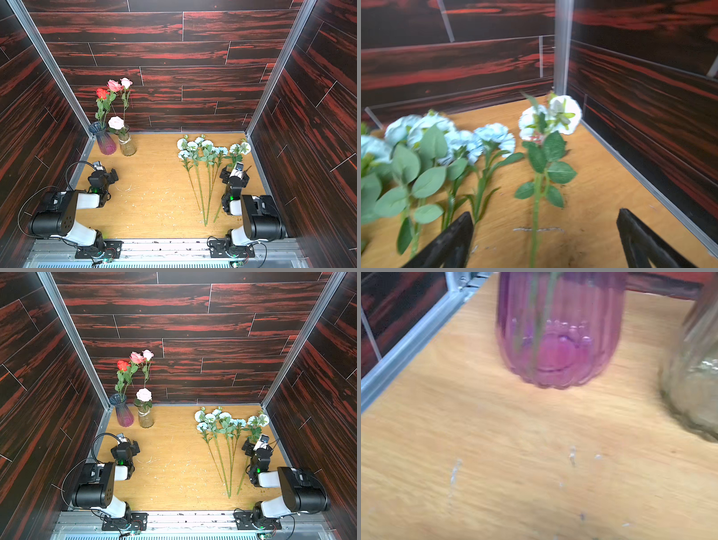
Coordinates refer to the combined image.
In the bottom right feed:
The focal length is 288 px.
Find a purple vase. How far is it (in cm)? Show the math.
Position in the image: (559, 317)
Opposite edges: (500, 280), (625, 289)
Span in the image = √((625 − 500)² + (289 − 280)²) = 125 px
Actual span ≈ 9.3 cm
Distance from the camera = focal length × actual span ÷ span in the image = 288 × 9.3 ÷ 125 = 21.4 cm
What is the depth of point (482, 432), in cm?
22.4
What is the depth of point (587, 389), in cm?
25.1
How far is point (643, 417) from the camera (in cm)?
23.1
